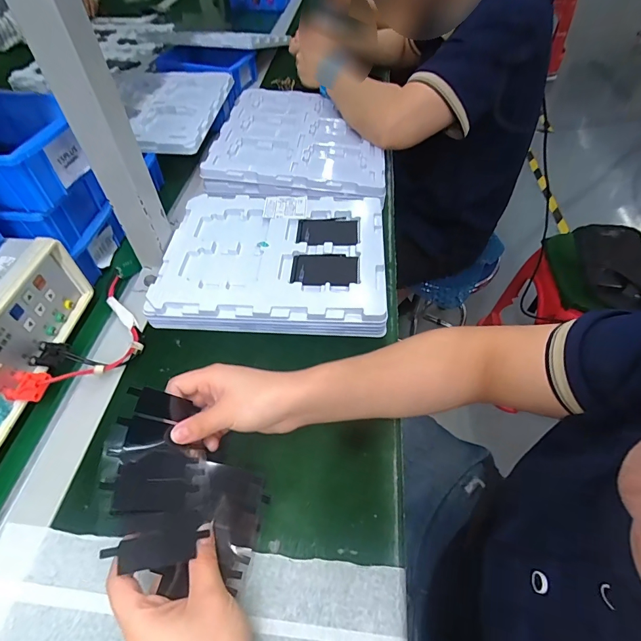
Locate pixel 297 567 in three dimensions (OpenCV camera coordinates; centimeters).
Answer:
(-1.9, 19.8, 30.7)

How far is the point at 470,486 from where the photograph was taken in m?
0.55

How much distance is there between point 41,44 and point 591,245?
1039mm

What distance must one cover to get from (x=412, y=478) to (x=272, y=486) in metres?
0.33

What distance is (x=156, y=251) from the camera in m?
0.49

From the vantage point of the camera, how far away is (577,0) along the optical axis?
2008mm

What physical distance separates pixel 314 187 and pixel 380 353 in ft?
1.02

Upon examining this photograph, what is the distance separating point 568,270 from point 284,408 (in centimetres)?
82.4

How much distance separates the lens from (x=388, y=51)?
852mm

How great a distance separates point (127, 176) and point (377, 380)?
1.100 feet

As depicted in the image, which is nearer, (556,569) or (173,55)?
(556,569)

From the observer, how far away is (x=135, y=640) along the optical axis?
0.756 feet

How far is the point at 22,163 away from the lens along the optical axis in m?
0.35

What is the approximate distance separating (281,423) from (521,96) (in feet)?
2.17

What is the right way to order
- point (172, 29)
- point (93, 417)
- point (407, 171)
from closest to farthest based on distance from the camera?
point (93, 417) < point (407, 171) < point (172, 29)

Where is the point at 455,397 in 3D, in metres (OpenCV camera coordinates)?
(0.130, 0.075, 0.369)

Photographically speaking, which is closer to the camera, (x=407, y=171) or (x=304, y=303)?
(x=304, y=303)

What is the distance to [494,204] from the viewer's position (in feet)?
2.59

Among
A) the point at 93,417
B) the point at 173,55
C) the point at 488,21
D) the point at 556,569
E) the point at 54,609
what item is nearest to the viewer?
the point at 556,569

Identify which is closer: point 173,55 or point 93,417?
point 93,417

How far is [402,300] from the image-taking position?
125.3cm

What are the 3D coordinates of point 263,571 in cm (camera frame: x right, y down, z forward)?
(-4.6, 20.1, 30.7)

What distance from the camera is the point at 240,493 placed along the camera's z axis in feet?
1.01
